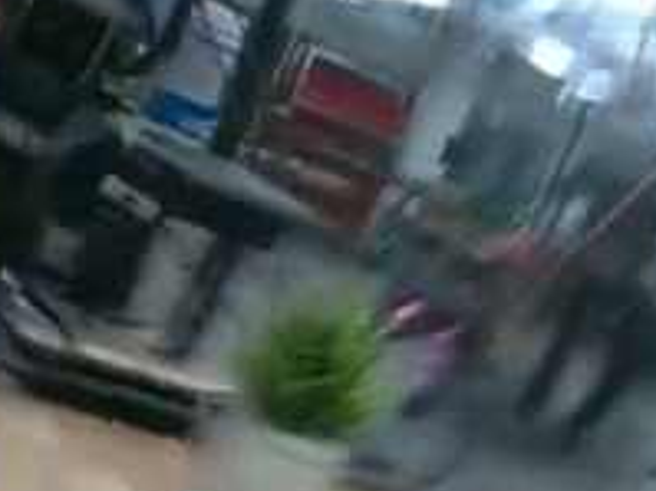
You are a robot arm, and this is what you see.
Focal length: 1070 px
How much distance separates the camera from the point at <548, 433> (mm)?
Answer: Its depth is about 3955 millimetres.
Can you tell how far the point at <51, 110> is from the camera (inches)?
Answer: I'd say 21.1 inches.
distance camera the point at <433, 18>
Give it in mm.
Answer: Estimated at 3925 millimetres.
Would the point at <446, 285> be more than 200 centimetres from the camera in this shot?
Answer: Yes.
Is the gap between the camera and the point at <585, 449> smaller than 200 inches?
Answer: Yes.
